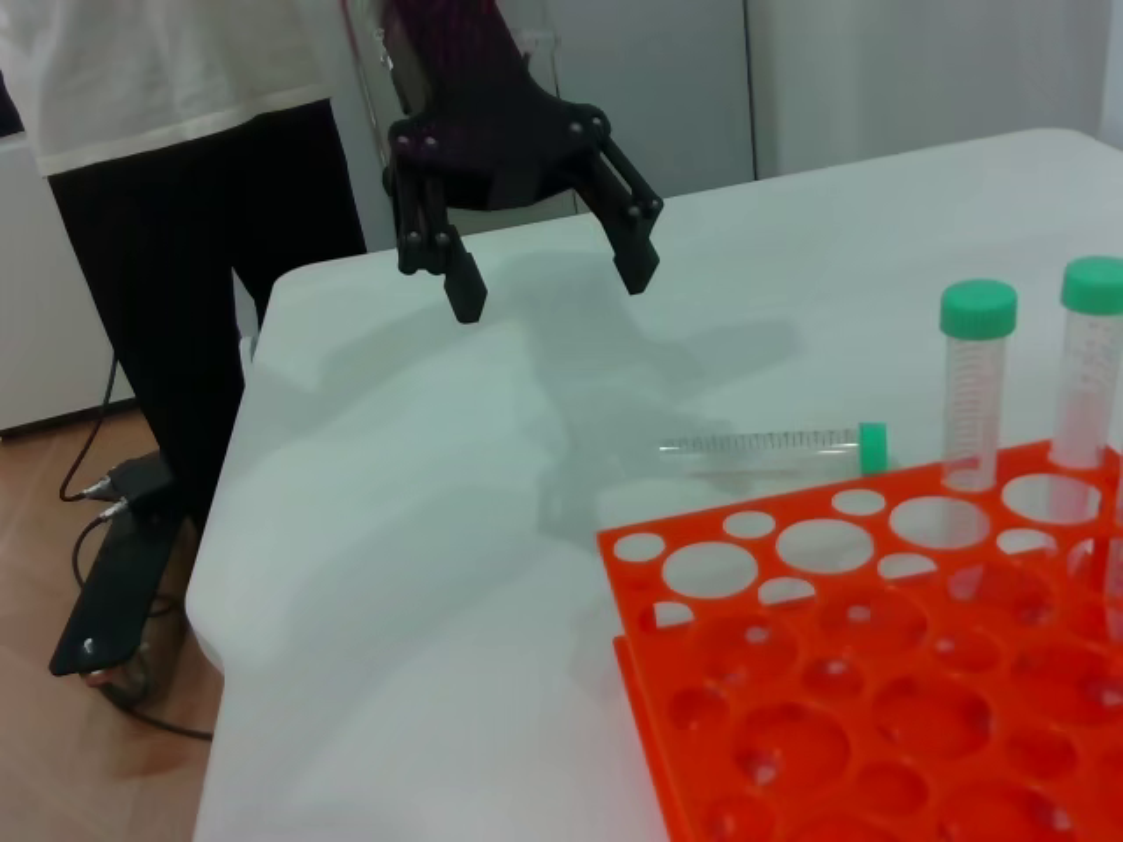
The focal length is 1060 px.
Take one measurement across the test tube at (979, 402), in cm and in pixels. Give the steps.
Real size ≈ 6.7 cm
Edges: (979, 279), (979, 490)
Size in the image = 490 − 279 = 211 px
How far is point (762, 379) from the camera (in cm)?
55.8
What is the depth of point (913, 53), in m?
1.118
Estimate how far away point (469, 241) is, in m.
0.787
